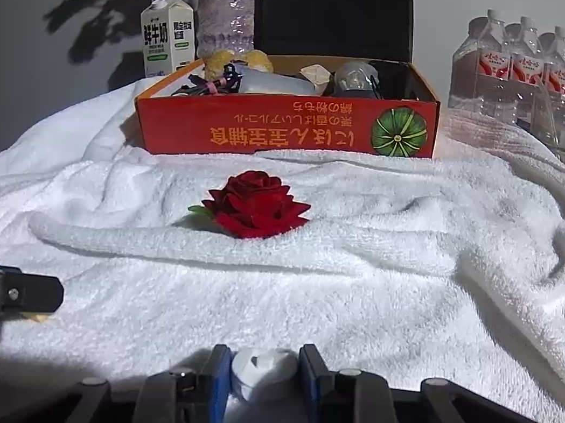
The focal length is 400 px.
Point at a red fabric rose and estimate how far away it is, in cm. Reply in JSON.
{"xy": [253, 206], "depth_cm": 22.3}
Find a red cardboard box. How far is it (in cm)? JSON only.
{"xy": [241, 124], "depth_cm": 40.0}
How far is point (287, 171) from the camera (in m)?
0.387
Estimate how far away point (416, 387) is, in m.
0.149
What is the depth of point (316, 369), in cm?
11.1
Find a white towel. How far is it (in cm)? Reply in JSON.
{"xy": [495, 272], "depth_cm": 18.7}
